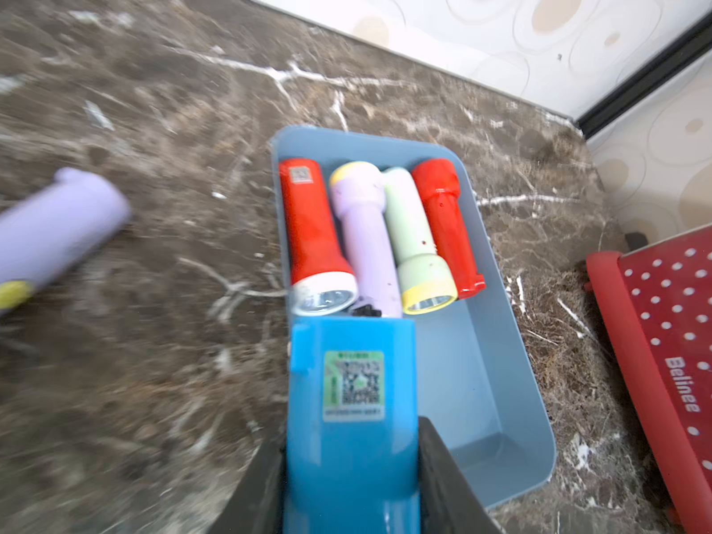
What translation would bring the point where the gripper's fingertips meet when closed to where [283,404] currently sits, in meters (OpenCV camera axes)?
(-0.048, 0.038, 0.109)

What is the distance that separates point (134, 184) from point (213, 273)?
86 mm

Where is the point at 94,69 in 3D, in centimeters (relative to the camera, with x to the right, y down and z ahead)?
(-21.2, -15.0, 23.7)

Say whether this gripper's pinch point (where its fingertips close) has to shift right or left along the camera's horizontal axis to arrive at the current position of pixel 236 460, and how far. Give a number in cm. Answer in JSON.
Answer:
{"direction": "left", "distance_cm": 7.2}

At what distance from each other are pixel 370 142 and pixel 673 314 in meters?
0.322

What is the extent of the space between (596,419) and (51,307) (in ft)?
1.490

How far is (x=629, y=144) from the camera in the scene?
51.2 cm

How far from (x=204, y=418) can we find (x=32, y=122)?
0.755 feet

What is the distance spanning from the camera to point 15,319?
0.551 ft

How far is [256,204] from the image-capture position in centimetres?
24.8

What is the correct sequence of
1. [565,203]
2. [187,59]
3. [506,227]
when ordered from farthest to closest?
[565,203] > [506,227] > [187,59]

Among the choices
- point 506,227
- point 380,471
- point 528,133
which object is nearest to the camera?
point 380,471

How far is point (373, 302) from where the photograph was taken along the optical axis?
21.2 cm

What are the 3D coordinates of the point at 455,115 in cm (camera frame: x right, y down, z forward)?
(13.0, -18.7, 39.7)

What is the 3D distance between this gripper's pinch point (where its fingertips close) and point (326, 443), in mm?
17

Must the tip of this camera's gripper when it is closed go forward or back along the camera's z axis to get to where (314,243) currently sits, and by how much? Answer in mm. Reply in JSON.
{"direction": "forward", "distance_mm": 116}

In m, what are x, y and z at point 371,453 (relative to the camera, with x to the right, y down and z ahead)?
(0.004, 0.046, 0.080)

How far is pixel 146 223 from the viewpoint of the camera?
21.2cm

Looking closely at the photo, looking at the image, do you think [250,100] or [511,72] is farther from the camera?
[511,72]

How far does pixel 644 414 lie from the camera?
29.0cm

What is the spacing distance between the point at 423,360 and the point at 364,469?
183 mm

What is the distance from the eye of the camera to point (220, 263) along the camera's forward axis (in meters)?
0.221

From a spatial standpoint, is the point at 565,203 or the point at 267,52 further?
the point at 565,203

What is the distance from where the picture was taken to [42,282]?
162mm

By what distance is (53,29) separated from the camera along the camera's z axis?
0.774 ft

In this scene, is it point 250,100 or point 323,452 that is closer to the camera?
point 323,452

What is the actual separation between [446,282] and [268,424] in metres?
0.155
